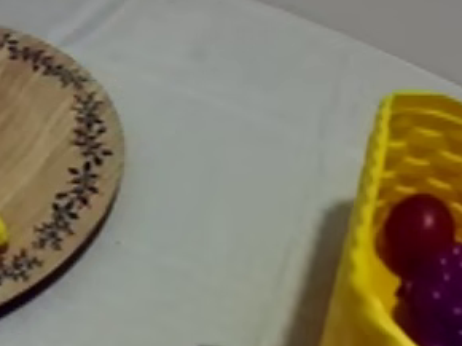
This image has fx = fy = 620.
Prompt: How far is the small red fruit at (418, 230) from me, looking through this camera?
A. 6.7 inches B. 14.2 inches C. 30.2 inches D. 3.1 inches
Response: B.

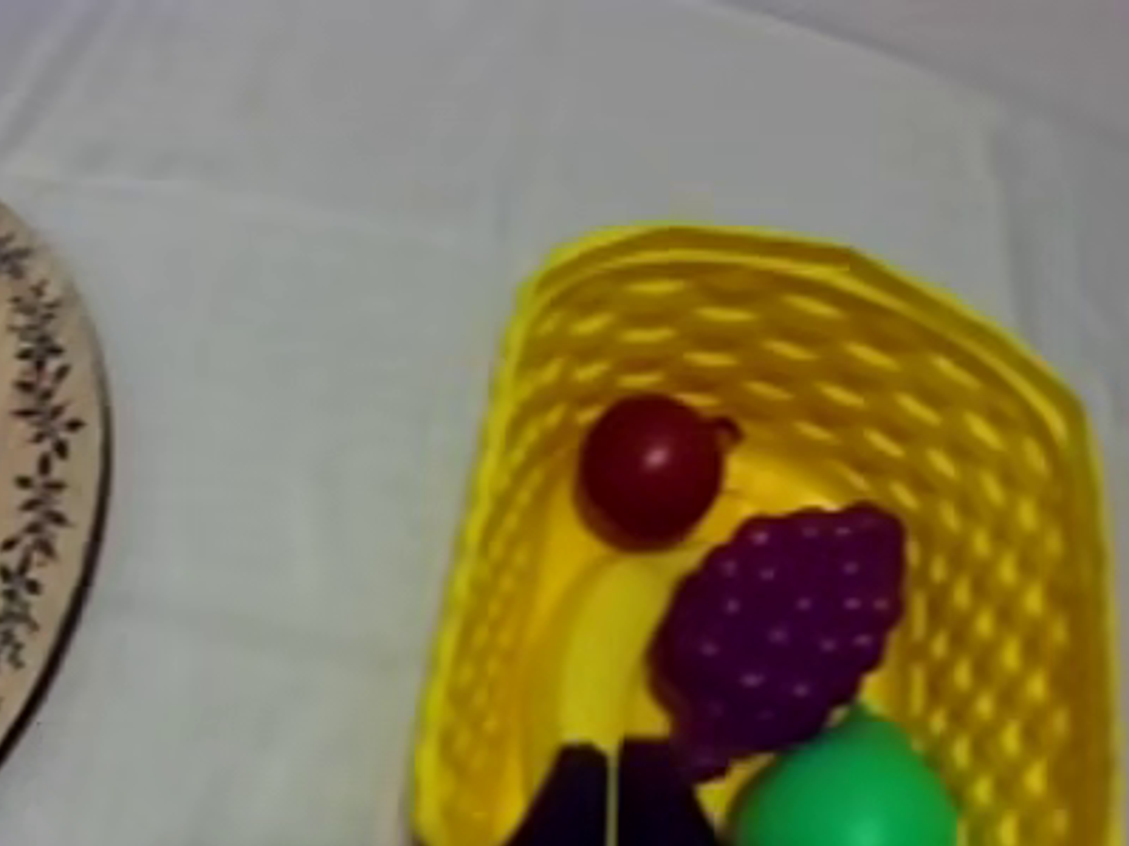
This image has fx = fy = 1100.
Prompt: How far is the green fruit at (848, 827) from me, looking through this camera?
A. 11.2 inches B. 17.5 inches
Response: A.

